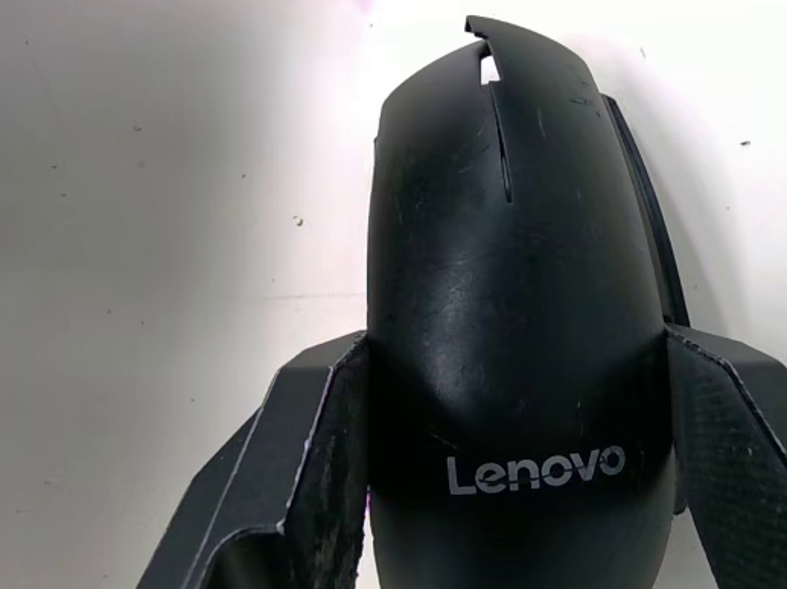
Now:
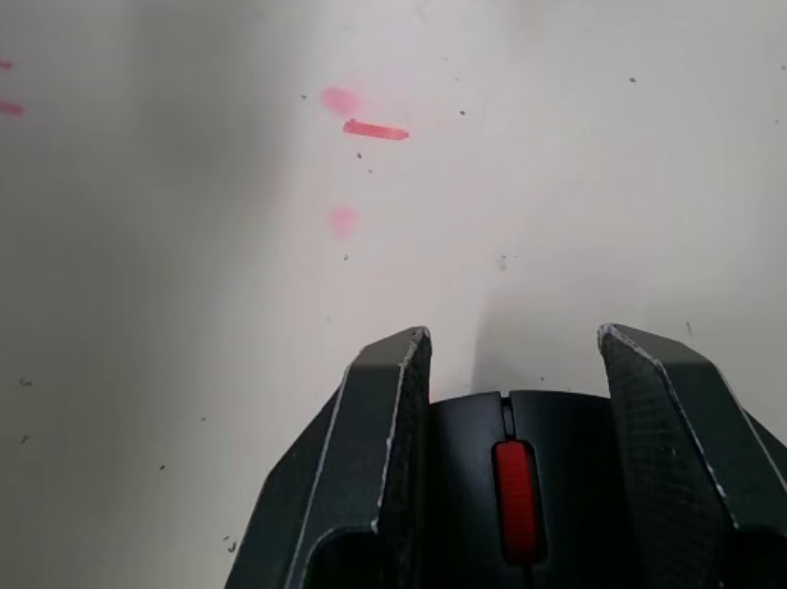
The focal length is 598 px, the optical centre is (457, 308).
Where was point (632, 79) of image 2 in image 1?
out of view
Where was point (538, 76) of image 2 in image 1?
out of view
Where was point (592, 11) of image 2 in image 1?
out of view
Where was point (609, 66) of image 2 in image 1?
out of view
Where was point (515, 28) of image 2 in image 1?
out of view
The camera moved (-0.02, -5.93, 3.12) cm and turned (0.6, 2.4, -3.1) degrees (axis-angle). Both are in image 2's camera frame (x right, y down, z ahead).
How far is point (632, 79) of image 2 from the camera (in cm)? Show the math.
Match in image 1: out of view, so can't triangulate
Estimated depth: about 15.2 cm
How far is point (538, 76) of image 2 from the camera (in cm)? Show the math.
Match in image 1: out of view, so can't triangulate
Estimated depth: about 15.1 cm
